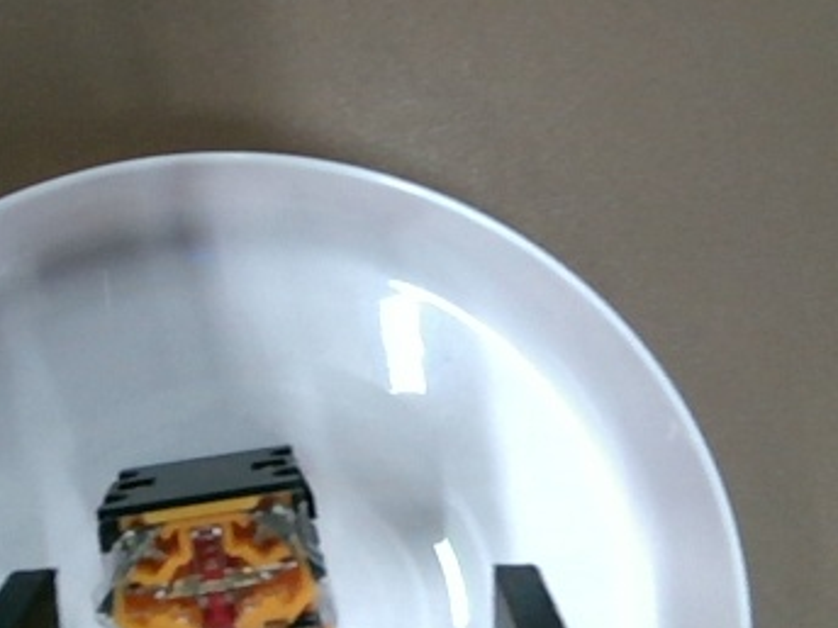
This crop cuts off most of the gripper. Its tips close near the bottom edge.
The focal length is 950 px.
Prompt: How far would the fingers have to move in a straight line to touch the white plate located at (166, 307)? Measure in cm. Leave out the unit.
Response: 5.4

